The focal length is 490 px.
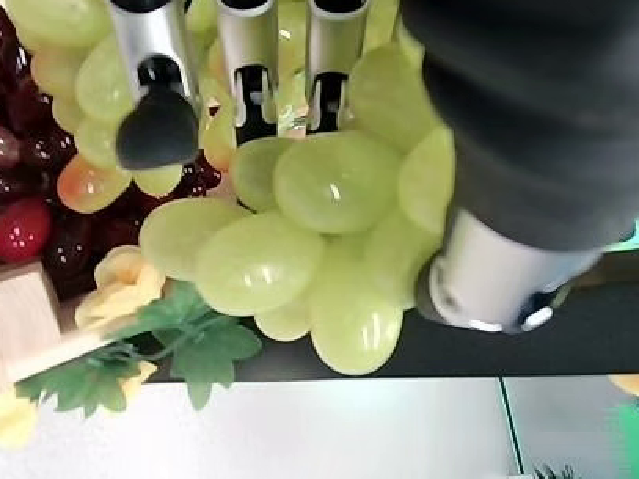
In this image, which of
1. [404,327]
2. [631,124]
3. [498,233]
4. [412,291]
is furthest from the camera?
[404,327]

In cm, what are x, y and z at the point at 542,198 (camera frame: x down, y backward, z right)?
(-0.5, -6.3, 2.8)

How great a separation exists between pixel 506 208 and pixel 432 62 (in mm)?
22

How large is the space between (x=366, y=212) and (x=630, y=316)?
0.10 meters

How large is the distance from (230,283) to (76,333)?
12.4 cm

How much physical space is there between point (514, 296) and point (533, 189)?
0.03 meters

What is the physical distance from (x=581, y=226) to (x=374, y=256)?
47mm

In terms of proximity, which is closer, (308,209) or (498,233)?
(498,233)

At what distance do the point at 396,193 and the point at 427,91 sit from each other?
4.3 cm

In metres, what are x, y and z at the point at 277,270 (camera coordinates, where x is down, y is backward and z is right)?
(0.007, -0.108, -0.009)

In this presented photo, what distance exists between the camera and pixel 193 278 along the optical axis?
0.12 meters

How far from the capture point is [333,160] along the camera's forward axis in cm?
10.8

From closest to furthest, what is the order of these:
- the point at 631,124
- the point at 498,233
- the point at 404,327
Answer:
1. the point at 631,124
2. the point at 498,233
3. the point at 404,327

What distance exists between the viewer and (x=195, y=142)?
0.12m

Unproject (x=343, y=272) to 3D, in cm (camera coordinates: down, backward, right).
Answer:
(0.8, -11.1, 0.5)

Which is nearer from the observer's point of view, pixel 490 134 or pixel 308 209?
pixel 490 134

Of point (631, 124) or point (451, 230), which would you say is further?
point (451, 230)

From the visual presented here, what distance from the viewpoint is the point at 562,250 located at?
0.07 m

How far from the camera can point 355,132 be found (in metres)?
0.12

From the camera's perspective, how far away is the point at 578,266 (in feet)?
0.25

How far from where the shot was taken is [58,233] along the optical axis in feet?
0.70

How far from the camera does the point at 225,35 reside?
0.466ft

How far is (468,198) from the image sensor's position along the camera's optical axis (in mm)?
75
